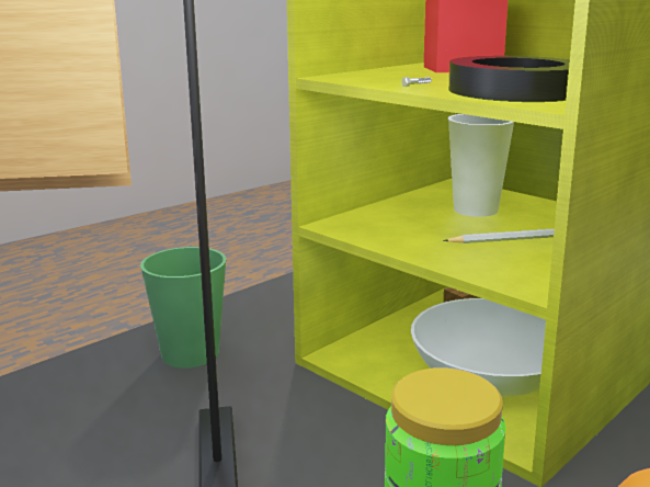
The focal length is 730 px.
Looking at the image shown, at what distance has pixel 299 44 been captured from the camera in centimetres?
67.1

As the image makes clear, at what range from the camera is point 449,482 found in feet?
1.489

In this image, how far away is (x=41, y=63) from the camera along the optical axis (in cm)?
48.4

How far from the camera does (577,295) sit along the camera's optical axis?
1.821ft

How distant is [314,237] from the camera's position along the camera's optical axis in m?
0.716

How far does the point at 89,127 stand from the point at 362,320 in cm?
42.6

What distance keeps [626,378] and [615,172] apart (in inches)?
9.06

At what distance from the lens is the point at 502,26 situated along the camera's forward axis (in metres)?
0.708

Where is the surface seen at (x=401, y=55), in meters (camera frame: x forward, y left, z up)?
(0.776, -0.082, 0.202)

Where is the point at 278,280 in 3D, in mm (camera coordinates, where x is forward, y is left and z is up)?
(1001, 62, -50)

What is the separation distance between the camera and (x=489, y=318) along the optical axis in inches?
31.27

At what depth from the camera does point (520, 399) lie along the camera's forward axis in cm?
69.5

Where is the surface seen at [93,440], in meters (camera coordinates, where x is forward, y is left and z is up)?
(0.667, 0.204, -0.174)

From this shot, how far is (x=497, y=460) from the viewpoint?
464 millimetres
